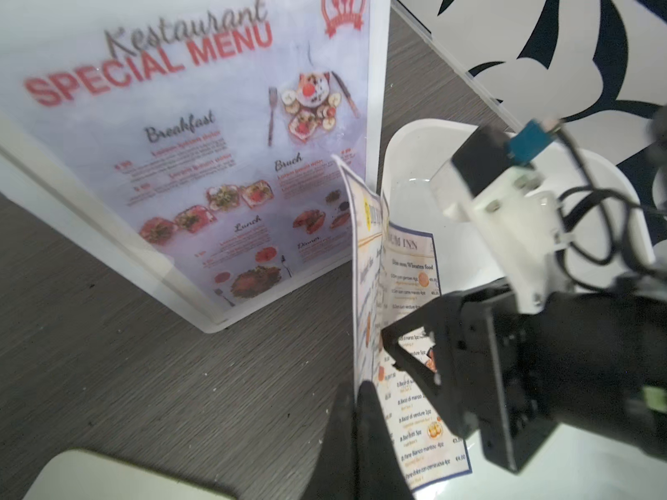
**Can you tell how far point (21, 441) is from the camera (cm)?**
22.7 centimetres, roughly.

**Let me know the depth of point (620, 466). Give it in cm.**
Close to 23.1 centimetres.

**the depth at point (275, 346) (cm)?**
It's about 25.7 centimetres away.

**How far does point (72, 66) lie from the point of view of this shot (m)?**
The camera is 0.094 metres from point (72, 66).

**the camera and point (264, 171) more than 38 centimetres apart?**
Nope

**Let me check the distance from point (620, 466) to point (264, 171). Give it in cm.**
It's about 36.6 centimetres.

